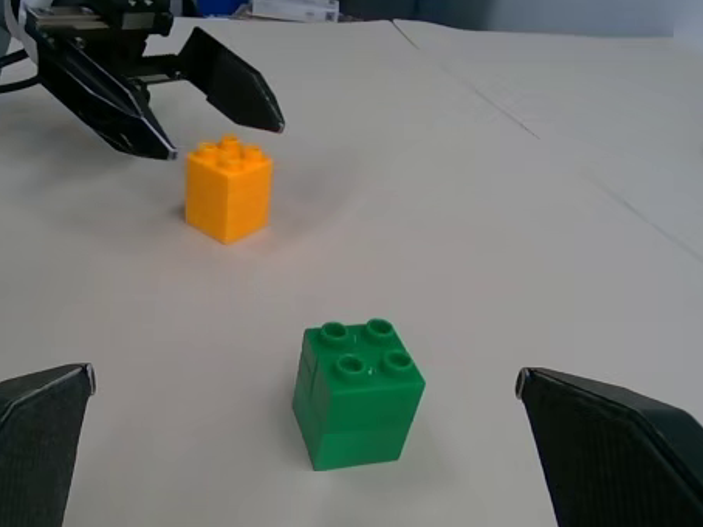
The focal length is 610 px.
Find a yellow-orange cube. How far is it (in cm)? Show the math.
Location: (231, 172)
Opposite edges: (226, 242), (231, 137)
Size in pixels = √((231 - 226)² + (242 - 137)²) = 105 px
Actual size ≈ 4.7 cm
Distance from the camera = focal length · actual size / size in pixels = 610 · 4.7 / 105 = 27.3 cm
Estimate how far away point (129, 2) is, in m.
0.284
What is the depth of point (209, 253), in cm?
28.5
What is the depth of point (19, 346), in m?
0.225
